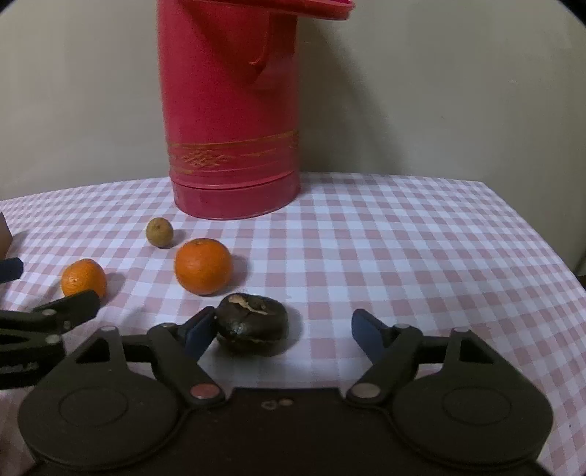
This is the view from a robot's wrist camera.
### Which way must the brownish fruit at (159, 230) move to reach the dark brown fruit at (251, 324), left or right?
Right

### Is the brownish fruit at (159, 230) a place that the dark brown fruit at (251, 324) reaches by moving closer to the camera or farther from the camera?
Farther

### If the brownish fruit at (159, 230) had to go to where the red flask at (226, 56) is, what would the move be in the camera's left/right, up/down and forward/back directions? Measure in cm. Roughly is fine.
Right: 6 cm / up: 14 cm / back: 4 cm

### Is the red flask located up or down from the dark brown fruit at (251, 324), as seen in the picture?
Up

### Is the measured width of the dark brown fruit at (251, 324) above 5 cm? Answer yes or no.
No

